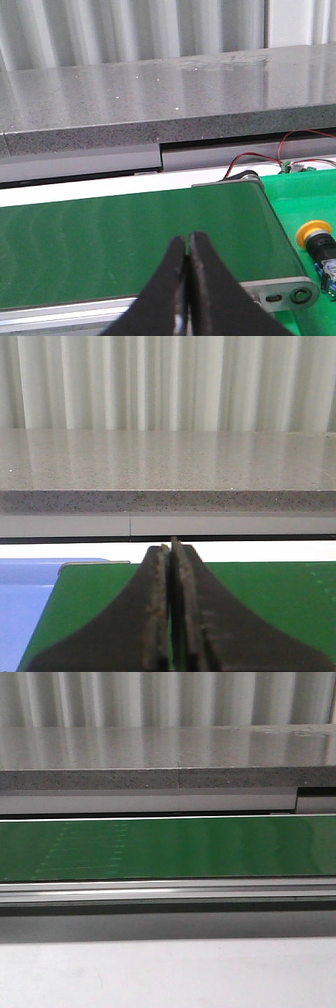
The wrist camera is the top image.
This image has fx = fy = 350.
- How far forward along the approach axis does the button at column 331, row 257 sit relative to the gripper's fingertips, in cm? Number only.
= 17.2
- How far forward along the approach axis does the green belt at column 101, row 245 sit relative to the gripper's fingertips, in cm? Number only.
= 16.8
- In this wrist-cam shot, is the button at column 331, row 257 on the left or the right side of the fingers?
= right
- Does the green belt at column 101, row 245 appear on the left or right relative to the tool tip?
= left
